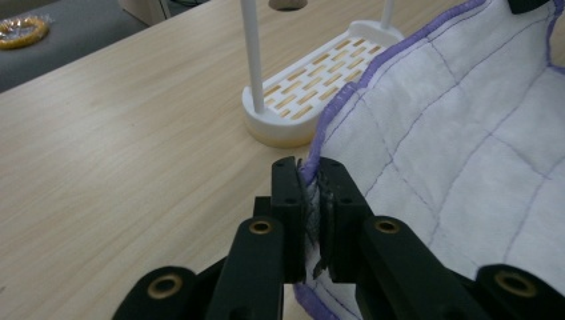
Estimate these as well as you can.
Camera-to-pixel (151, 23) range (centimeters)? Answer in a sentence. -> Its depth is about 153.5 centimetres.
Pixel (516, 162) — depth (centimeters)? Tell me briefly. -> About 19.3 centimetres.
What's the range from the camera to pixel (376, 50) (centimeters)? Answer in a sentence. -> Its depth is about 26.8 centimetres.
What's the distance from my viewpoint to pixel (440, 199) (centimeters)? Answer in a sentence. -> The depth is 17.7 centimetres.
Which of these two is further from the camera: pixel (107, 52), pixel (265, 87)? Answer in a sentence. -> It would be pixel (107, 52).
